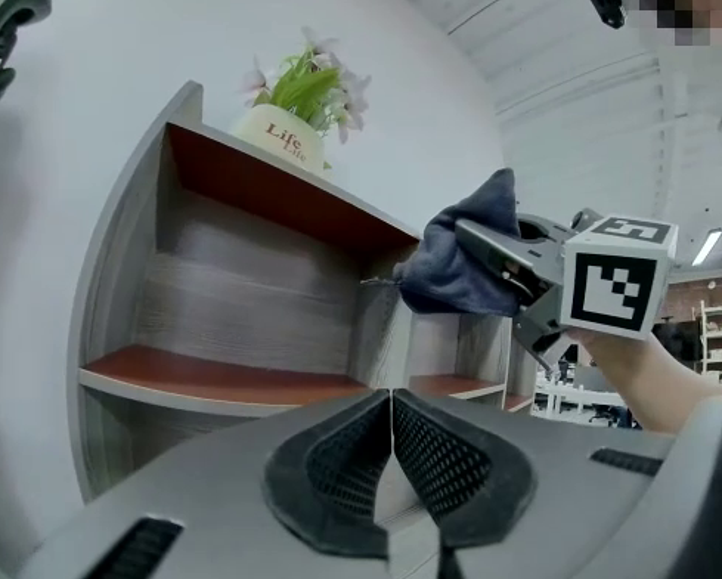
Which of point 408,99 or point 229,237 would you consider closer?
point 229,237

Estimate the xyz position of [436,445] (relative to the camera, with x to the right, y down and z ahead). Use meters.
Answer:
(0.027, 0.060, 0.072)

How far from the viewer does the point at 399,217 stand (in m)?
0.430

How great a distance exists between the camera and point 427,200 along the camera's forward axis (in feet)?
1.579

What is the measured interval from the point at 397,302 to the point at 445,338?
10.85 inches

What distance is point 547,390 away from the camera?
69.57 inches

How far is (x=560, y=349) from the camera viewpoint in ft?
0.565

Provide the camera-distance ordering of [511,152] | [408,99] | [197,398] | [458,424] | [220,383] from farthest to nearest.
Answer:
[511,152] > [408,99] > [220,383] > [197,398] > [458,424]

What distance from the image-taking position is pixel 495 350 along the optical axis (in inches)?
17.19

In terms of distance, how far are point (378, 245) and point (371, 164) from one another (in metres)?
0.195

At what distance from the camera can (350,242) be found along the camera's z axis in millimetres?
336

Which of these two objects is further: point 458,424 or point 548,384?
point 548,384

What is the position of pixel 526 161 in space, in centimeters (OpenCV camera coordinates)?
(146.1, -116.3, 150.1)

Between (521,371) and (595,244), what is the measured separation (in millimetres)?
656

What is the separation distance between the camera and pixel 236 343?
279 mm

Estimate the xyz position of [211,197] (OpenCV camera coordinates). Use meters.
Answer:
(-0.202, -0.120, 0.262)

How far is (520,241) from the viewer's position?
6.55 inches

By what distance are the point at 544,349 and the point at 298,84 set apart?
0.382 meters

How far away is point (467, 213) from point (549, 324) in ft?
0.440

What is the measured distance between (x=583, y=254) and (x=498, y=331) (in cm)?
40.4

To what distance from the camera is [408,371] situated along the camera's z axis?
10.16 inches

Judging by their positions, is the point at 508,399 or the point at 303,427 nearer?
the point at 303,427

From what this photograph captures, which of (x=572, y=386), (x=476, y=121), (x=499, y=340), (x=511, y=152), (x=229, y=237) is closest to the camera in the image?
(x=229, y=237)
